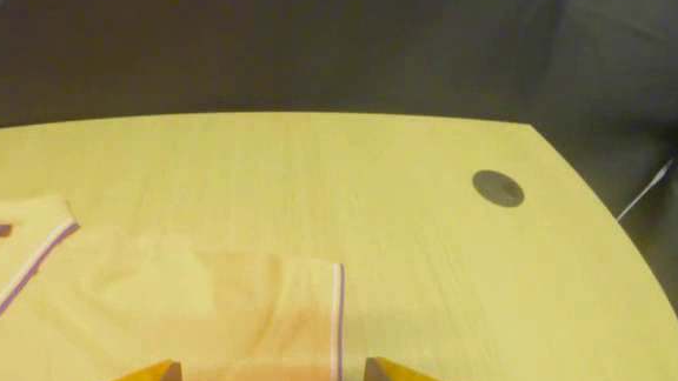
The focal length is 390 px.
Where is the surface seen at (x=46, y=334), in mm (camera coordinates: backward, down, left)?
(-165, 101, 176)

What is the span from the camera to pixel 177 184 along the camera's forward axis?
30.7 cm

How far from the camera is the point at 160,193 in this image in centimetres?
29.4

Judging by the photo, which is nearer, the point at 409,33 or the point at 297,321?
the point at 297,321

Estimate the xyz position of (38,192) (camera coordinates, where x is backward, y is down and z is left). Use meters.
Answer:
(-0.273, -0.002, 0.279)

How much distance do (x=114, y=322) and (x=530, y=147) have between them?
47.6 centimetres

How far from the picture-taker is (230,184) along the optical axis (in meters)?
0.32

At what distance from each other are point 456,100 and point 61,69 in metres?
0.49

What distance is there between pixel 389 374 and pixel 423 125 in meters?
0.37

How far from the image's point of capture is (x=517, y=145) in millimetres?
434

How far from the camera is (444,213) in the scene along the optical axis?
1.021ft

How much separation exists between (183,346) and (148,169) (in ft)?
0.68

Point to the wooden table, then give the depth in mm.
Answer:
(462, 292), 241 mm

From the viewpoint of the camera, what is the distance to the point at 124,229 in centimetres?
25.2

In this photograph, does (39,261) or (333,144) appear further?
(333,144)

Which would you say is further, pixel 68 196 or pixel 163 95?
pixel 163 95

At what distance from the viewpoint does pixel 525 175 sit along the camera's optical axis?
378 millimetres

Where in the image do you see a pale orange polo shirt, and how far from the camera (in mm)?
(73,327), 175 mm

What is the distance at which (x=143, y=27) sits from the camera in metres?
0.33
